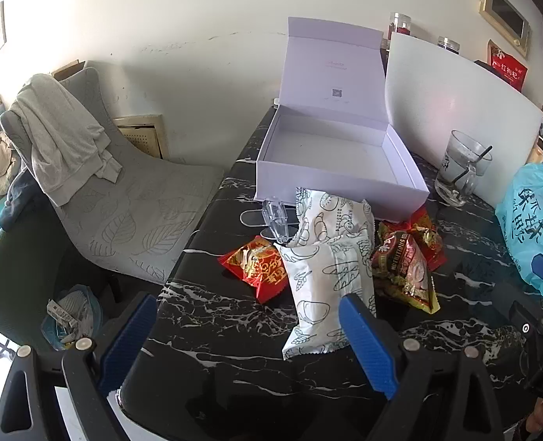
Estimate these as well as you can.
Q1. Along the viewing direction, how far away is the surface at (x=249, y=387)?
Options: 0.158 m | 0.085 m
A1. 0.158 m

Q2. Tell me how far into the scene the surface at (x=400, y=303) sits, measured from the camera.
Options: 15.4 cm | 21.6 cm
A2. 21.6 cm

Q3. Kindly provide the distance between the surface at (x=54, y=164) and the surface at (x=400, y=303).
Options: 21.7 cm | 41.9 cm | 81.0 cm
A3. 81.0 cm

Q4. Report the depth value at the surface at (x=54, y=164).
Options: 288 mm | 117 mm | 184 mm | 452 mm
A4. 452 mm

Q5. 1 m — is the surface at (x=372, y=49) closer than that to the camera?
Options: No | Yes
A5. Yes

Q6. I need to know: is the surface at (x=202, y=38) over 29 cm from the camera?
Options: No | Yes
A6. Yes

